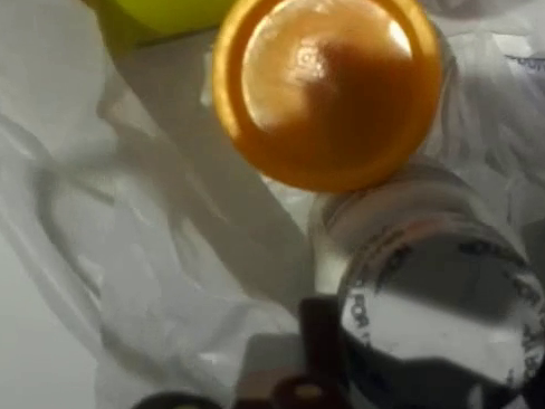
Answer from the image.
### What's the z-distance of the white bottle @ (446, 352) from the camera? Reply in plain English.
15.1 centimeters, roughly.

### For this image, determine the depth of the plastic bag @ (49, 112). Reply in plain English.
Looks like 18.0 centimeters.

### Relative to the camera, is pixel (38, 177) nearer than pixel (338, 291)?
no

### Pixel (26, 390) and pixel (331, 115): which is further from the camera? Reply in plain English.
It's pixel (26, 390).

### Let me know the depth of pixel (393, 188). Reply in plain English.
It's about 18.4 centimeters away.

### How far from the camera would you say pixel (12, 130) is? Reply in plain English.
Roughly 18.4 centimeters from the viewpoint.

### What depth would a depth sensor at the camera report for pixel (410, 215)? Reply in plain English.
It's about 16.6 centimeters away.

